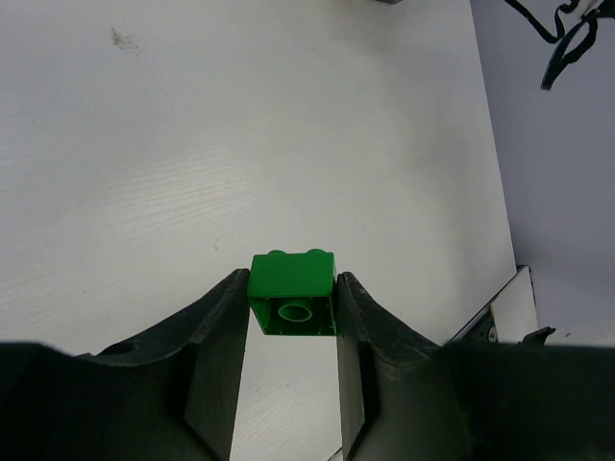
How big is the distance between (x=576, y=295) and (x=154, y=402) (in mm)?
868

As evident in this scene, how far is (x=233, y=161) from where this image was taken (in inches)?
13.39

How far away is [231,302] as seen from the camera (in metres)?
0.109

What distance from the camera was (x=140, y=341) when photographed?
0.078m

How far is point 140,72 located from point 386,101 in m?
0.311

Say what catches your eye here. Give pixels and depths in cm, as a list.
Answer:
- green brick (292, 279): 13.4 cm

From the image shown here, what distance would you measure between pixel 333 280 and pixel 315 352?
0.930ft

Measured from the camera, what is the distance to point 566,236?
699 millimetres

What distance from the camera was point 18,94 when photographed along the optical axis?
24.0 cm

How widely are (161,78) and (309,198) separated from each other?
178 mm

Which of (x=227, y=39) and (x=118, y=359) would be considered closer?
(x=118, y=359)

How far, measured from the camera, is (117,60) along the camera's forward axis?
0.916ft

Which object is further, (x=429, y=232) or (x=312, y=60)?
(x=429, y=232)

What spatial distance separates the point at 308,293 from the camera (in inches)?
5.10

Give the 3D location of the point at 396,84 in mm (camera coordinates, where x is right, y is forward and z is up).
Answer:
(124, 501, 204)

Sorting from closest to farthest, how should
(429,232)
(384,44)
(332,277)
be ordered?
(332,277), (384,44), (429,232)

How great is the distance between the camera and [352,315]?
0.098 m

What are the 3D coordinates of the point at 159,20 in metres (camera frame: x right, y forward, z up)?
(-0.116, 0.300, 0.175)
